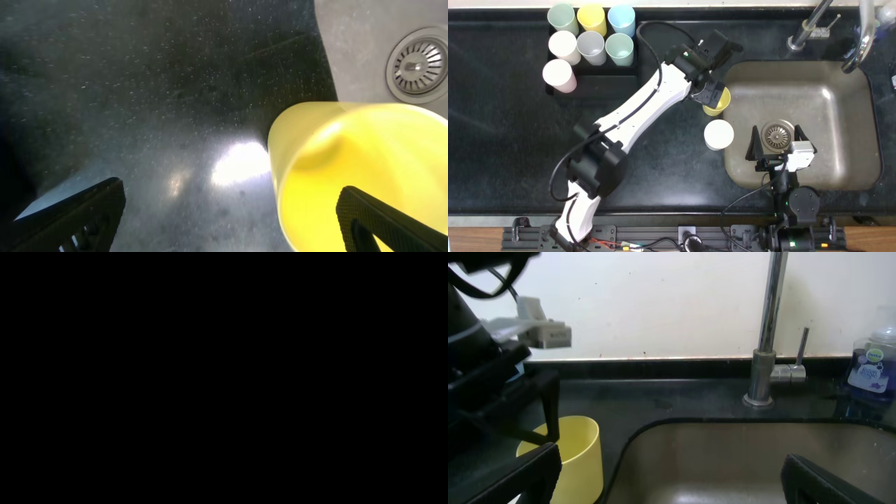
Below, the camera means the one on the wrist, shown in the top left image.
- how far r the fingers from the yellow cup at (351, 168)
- approx. 0.096 m
